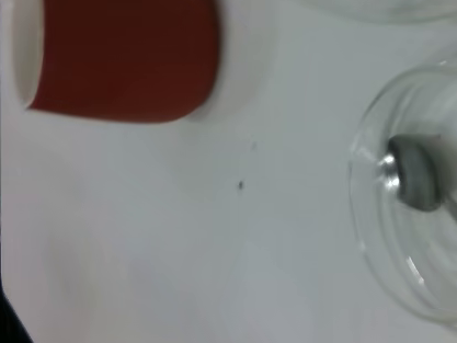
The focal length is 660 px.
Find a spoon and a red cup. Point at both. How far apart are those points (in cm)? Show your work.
Spoon: pixel (416, 171), depth ≈ 22.3 cm
Red cup: pixel (116, 24), depth ≈ 31.6 cm
Difference in the image plane ≈ 14.4 cm
Depth difference = 31.6 - 22.3 = 9.3 cm
Total distance = sqrt(difference in the image plane^2 + depth difference^2) = sqrt(14.4^2 + 9.3^2) = 17.1 cm
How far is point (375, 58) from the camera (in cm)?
24.4
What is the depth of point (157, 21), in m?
0.328
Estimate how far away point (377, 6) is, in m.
0.242
